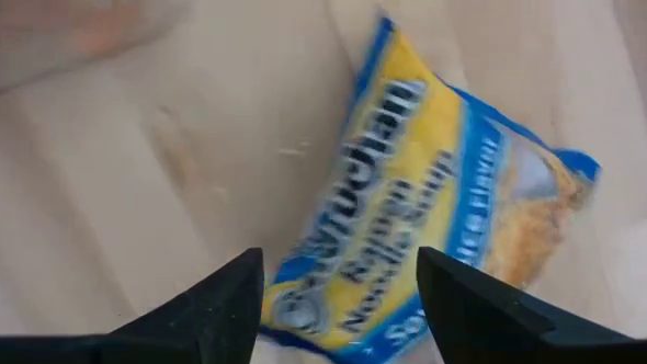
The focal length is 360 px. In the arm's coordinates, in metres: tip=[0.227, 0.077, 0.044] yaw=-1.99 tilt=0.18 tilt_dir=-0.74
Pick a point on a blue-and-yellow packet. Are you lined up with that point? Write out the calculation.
Blue-and-yellow packet: pixel (397, 228)
Spot straight below the gripper: (338, 245)
Error right in the image ≈ 0.020 m
Error up in the image ≈ 0.006 m
Image right, in the arm's axes = (cos(yaw), sin(yaw)) = (cos(-1.99), sin(-1.99)) = (-0.407, -0.913)
Image up, in the arm's axes = (-sin(yaw), cos(yaw)) = (0.913, -0.407)
Move = error right × image right + error up × image up = 0.020 × (-0.407, -0.913) + 0.006 × (0.913, -0.407) = (-0.003, -0.021) m
New position = tip + move = (0.227, 0.077) + (-0.003, -0.021) = (0.224, 0.056) m
Distance to move = √((-0.003)² + (-0.021)²) = 0.021 m
Lined up (within 0.02 m)? 0.021 ≥ 0.02, so no
